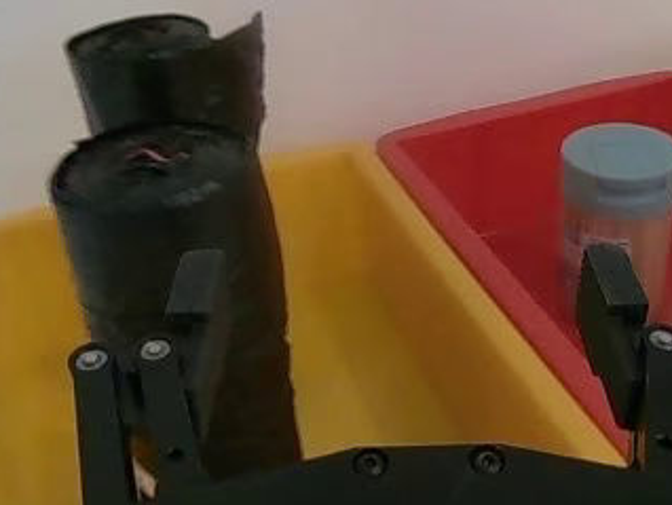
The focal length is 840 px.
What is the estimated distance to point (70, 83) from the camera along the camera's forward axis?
16.42 inches

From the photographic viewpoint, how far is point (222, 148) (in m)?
0.20

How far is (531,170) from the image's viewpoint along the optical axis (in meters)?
0.43

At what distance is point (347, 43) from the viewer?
1.455 ft

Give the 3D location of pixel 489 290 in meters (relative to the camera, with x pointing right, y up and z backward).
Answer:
(0.055, -0.013, -0.296)

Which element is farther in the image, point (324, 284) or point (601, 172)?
point (324, 284)

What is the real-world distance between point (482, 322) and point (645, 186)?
99mm

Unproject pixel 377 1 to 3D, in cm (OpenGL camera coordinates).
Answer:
(2.2, 13.4, -43.6)

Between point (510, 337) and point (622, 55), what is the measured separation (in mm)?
294

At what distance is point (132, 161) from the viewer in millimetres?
196

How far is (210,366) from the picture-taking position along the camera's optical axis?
0.15 metres

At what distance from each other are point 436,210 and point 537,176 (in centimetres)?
11.3

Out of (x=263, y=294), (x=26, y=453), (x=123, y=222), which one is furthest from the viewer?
(x=26, y=453)

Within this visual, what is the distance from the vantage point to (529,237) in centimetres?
43.4

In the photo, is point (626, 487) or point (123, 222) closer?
point (626, 487)

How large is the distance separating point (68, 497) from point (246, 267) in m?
0.18

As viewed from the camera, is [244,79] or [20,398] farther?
[20,398]

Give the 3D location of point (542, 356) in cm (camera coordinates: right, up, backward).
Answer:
(6.6, -3.3, -26.4)

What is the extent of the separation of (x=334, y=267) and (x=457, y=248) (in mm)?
113

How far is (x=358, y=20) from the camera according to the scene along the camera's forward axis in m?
0.44

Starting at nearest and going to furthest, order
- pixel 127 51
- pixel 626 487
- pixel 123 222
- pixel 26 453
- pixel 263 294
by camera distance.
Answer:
pixel 626 487, pixel 123 222, pixel 263 294, pixel 127 51, pixel 26 453

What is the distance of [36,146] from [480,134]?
22.4 cm

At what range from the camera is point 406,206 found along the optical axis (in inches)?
13.72
